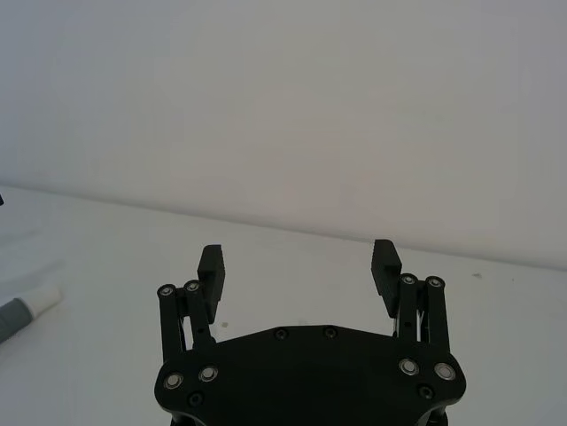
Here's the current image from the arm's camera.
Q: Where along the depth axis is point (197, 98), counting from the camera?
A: 43.1 cm.
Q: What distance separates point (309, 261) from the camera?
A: 40.9 cm.
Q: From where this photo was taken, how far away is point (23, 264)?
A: 38.7 cm.
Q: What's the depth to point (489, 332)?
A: 33.1 cm.
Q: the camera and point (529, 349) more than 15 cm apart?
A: Yes.
